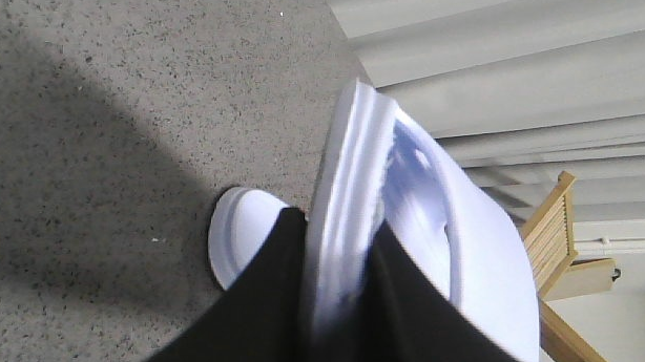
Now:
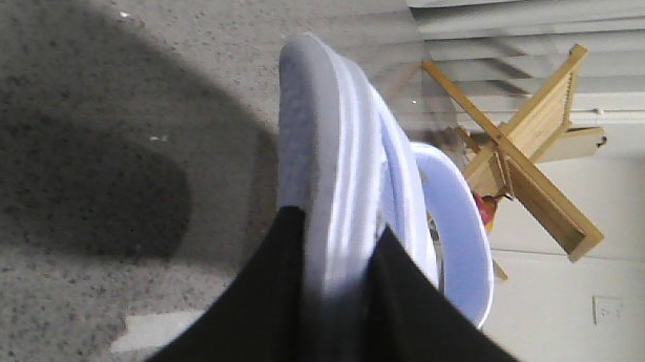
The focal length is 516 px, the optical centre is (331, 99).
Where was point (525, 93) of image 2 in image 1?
[524, 222]
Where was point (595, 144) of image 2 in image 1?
[609, 277]
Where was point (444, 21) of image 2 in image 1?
hidden
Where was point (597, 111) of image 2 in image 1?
[602, 241]
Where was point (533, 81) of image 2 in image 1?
[532, 209]
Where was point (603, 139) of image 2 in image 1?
[616, 271]
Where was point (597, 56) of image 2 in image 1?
[589, 183]
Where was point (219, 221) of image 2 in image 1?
hidden
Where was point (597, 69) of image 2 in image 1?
[592, 197]
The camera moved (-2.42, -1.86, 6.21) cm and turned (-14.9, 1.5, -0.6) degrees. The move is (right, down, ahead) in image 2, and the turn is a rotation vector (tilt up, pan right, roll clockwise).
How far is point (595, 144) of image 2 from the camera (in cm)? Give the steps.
In image 1: (609, 277)
Lens distortion: small
With the camera's turn undone = (609, 277) rotated by (14.9, -1.5, 0.6) degrees = (577, 138)
Disparity in x = 577 - 595 = -18 px
Pixels from centre = 577 - 331 = 246 px
Depth = (focal length × move right - pixels from centre × move ahead) / disparity = (516 × (-2.42) - 246 × 6.21) / (-18) = (-1248.72 - 1527.66) / (-18) = -2776.38 / (-18) = 154.2 cm
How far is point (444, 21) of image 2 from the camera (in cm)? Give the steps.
In image 1: hidden, so can't triangulate
Depth by eye ≈ 95.2 cm
